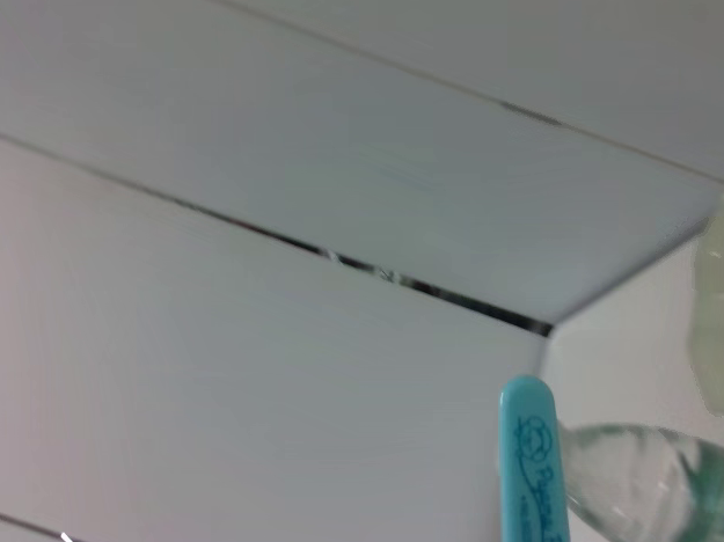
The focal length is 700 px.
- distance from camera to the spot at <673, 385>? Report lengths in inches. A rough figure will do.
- 22 inches or so.
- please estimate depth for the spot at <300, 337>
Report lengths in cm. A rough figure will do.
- The spot at <300, 337> sits about 87 centimetres away.
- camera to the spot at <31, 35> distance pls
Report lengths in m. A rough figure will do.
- Roughly 0.65 metres.
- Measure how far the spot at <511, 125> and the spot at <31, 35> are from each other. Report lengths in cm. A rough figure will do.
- About 44 centimetres, straight-line.
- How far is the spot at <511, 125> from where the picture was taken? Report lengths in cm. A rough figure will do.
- Roughly 55 centimetres.
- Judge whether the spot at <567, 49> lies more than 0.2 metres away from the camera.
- Yep.
